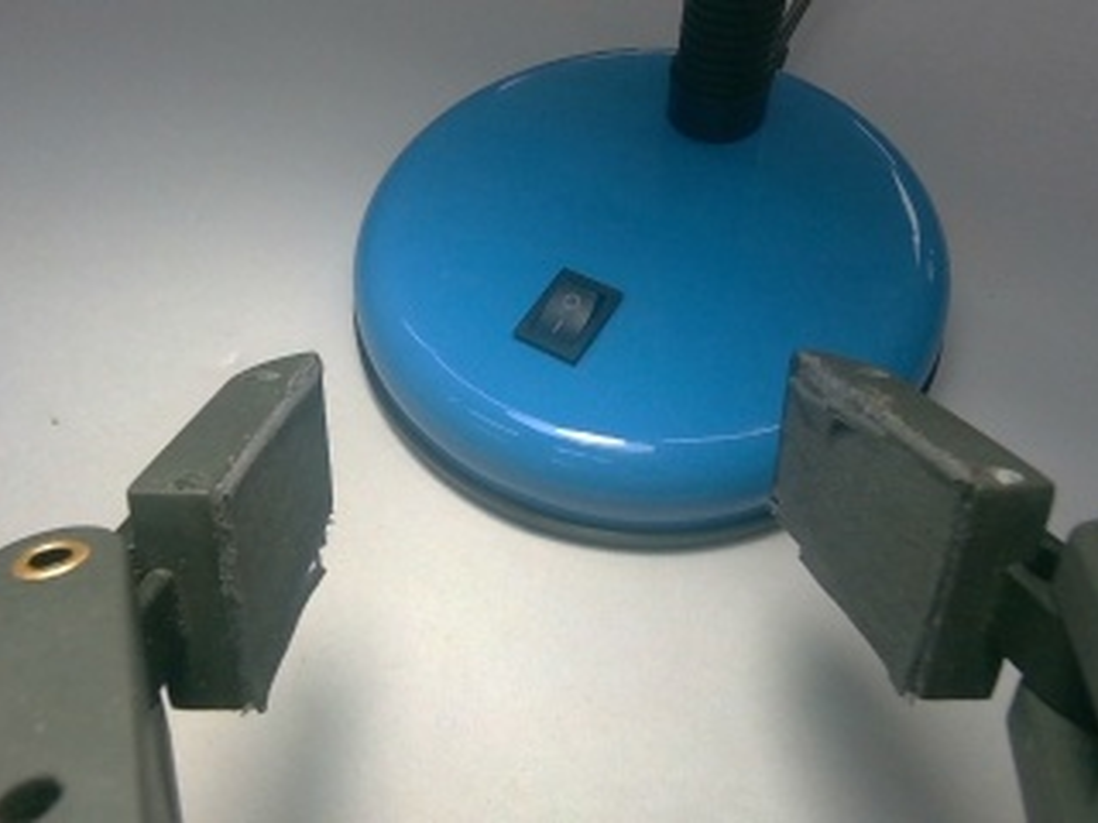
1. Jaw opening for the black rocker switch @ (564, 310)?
About 1.5 centimeters across.
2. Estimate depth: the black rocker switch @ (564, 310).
Roughly 16.1 centimeters.
